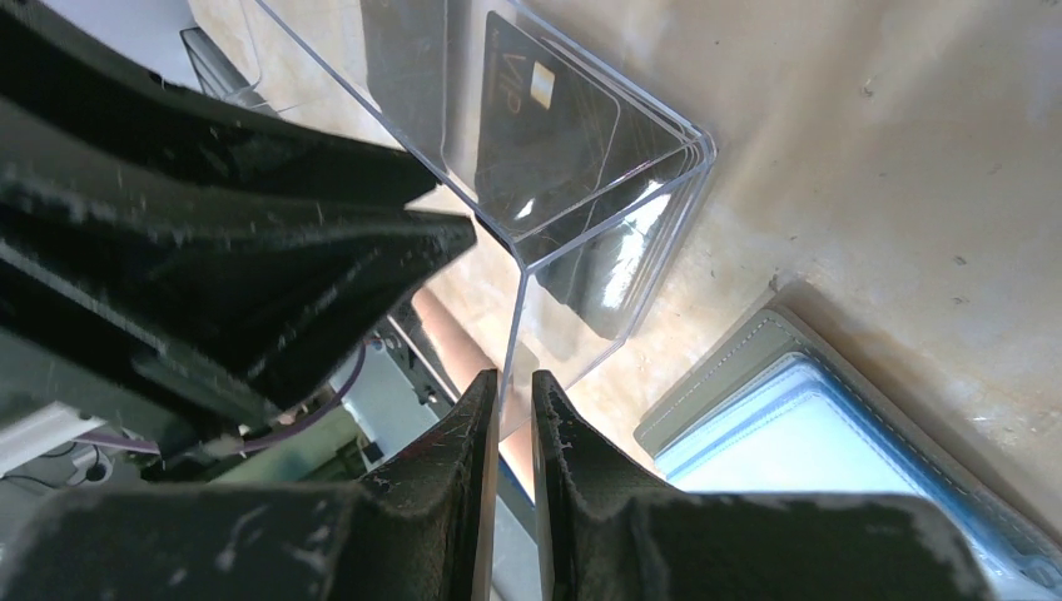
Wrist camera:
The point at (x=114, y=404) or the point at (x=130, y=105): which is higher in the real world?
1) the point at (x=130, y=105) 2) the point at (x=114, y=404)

2) the point at (x=114, y=404)

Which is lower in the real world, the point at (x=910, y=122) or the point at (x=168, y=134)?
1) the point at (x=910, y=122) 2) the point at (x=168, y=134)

1) the point at (x=910, y=122)

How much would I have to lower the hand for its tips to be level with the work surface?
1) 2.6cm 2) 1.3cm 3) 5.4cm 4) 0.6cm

3) 5.4cm

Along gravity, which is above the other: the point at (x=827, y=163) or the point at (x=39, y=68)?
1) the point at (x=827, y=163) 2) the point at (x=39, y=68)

2) the point at (x=39, y=68)

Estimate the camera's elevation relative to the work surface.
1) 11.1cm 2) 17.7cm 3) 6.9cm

1) 11.1cm

